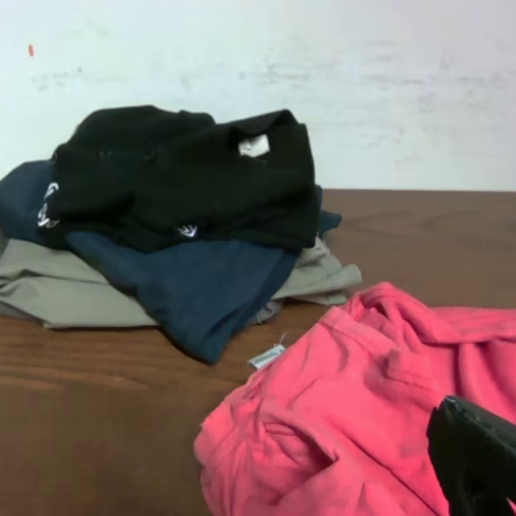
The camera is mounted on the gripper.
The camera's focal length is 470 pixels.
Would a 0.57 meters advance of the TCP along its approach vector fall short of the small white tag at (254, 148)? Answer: no
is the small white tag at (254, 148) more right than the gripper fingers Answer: yes
